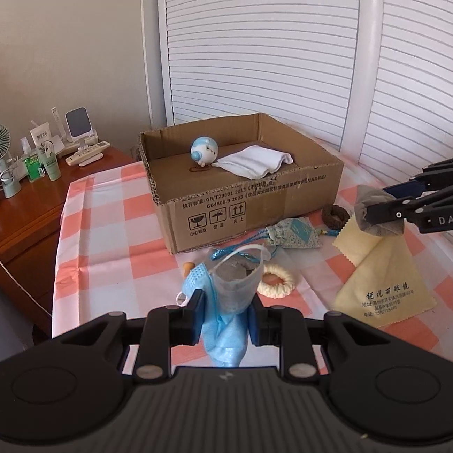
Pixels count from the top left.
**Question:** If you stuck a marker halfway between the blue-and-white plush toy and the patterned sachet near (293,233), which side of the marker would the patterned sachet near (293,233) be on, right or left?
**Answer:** right

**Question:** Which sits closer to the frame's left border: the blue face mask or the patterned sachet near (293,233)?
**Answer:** the blue face mask

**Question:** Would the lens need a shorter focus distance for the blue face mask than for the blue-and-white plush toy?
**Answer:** yes

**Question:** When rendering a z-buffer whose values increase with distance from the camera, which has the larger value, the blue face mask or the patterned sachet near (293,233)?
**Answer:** the patterned sachet

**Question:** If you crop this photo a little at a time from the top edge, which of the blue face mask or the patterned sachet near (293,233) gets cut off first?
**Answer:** the patterned sachet

